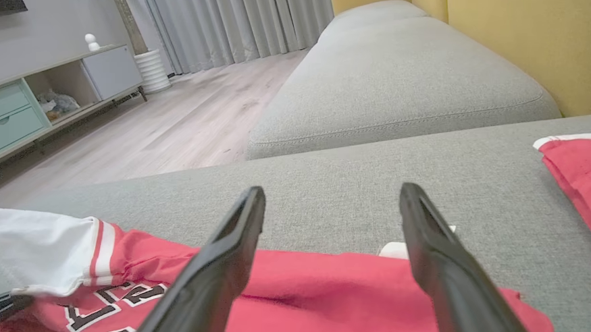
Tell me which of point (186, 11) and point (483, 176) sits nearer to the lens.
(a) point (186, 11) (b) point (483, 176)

(b) point (483, 176)

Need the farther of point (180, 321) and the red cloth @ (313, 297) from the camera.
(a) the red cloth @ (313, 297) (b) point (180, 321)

(a) the red cloth @ (313, 297)

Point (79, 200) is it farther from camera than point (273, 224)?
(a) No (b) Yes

(b) Yes

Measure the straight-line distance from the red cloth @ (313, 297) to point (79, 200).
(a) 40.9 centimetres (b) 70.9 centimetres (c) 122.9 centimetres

(a) 40.9 centimetres

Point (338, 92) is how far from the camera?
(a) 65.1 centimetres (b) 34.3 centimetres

(a) 65.1 centimetres

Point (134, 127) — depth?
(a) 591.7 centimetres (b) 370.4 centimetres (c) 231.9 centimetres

(c) 231.9 centimetres

